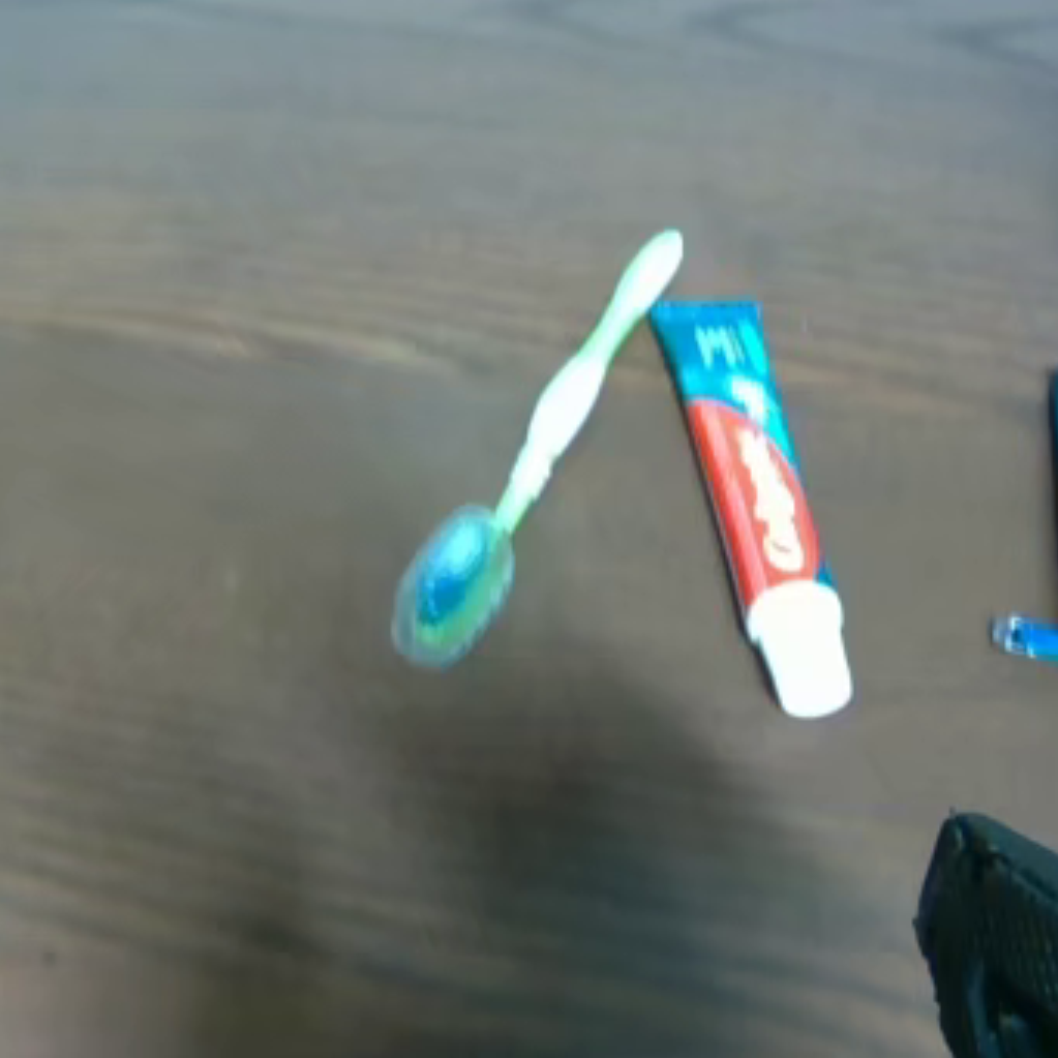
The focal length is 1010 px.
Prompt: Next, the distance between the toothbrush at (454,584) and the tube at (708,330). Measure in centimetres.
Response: The real-world distance between the toothbrush at (454,584) and the tube at (708,330) is approximately 12.7 cm.

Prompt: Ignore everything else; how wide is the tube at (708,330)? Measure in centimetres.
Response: The tube at (708,330) measures 2.3 cm across.

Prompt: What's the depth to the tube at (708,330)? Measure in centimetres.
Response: The depth of the tube at (708,330) is 30.6 cm.

